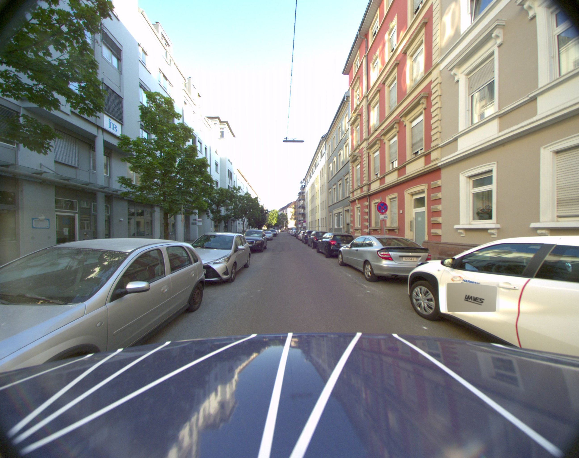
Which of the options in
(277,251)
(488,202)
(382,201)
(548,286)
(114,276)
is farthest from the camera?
(277,251)

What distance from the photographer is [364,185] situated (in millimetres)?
16134

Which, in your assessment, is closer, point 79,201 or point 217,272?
point 217,272

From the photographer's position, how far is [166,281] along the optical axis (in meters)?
3.22

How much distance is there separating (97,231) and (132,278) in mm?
13947

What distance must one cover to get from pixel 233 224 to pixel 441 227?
121 feet

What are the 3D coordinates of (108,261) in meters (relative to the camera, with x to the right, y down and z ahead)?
(-2.34, 0.39, 2.60)

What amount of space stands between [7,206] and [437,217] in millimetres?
17244

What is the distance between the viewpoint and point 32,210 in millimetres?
8001

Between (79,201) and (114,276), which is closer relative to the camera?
(114,276)

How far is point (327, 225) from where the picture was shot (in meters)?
30.5

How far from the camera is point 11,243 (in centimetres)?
750

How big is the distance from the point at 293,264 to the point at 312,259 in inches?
72.8

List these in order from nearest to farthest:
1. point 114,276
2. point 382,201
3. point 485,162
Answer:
1. point 114,276
2. point 485,162
3. point 382,201

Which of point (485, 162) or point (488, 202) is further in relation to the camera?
point (488, 202)

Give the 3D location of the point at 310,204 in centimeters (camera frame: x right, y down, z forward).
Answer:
(489, -665, 5018)

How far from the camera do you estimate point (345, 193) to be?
22.0m

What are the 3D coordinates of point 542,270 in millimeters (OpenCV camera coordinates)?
(2485, 387, 2005)

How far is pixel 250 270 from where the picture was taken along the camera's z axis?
8.94 metres

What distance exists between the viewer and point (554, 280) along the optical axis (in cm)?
194

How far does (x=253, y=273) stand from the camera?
8141 millimetres

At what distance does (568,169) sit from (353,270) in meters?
6.32

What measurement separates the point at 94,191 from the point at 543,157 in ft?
53.3
